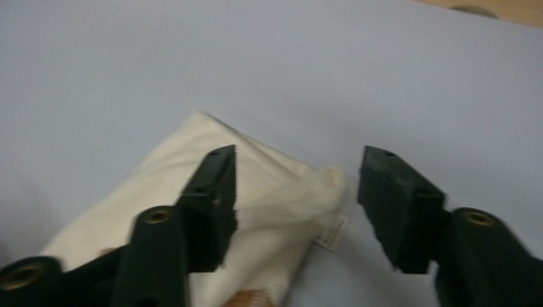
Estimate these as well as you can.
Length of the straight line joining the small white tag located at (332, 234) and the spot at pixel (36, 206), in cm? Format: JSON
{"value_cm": 19.9}
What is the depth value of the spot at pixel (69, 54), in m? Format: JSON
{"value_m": 0.283}
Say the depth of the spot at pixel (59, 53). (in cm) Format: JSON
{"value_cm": 28.8}
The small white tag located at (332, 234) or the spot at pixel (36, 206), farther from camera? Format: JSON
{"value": "spot at pixel (36, 206)"}
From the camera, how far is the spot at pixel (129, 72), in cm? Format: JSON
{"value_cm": 24.5}
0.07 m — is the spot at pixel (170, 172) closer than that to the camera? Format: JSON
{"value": false}
